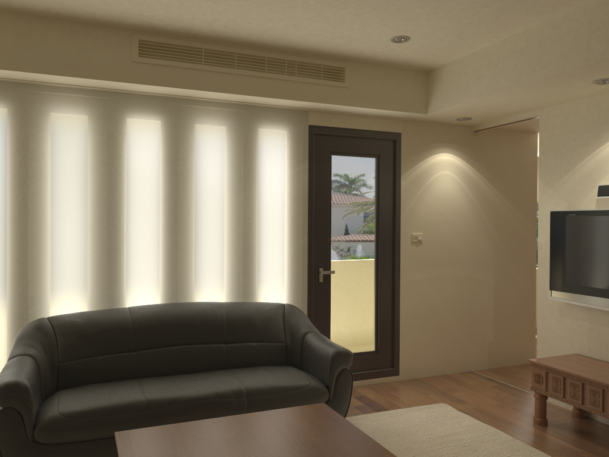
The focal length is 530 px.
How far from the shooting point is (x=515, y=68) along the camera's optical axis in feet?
13.1

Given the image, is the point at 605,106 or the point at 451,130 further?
the point at 451,130

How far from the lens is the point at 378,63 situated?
4730 millimetres

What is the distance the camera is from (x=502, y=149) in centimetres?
575

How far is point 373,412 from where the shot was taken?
436cm

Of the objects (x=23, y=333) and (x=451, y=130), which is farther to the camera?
(x=451, y=130)

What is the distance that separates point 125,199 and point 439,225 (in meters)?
3.08

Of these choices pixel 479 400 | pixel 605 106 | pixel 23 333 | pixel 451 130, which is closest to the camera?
pixel 23 333

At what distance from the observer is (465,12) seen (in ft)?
11.8

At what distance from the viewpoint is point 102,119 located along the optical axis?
13.6 ft

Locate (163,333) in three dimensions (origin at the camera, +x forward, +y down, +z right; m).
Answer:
(3.93, 0.78, -1.05)

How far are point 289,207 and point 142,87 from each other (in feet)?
5.25

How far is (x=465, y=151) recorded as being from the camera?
556cm

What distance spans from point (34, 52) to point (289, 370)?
2.92 meters

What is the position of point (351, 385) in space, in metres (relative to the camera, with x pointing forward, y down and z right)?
(3.87, 1.15, 0.34)

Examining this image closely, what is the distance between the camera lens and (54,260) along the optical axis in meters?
4.01

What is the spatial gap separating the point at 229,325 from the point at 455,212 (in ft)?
8.98

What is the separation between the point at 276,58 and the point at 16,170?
220 centimetres

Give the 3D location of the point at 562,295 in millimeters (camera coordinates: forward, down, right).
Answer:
(4404, 559, 2153)

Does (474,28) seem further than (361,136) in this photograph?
No

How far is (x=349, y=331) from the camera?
16.7ft

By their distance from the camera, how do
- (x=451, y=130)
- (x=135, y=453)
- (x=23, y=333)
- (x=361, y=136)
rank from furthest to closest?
(x=451, y=130)
(x=361, y=136)
(x=23, y=333)
(x=135, y=453)

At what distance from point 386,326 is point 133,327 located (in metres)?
2.49
